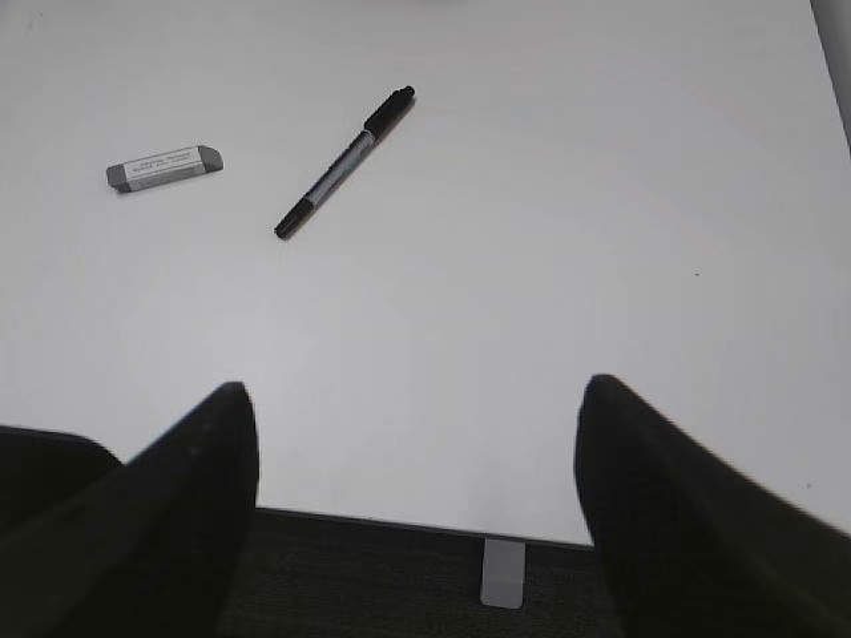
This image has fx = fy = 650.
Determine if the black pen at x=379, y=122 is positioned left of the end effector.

yes

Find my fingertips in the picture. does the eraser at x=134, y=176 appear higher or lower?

higher

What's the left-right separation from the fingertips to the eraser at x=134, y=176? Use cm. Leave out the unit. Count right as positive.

-16.2

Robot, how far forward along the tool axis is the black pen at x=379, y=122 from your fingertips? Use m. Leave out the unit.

0.322

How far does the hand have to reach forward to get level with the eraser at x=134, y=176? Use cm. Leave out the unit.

28.3

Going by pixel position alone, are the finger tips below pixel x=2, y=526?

no

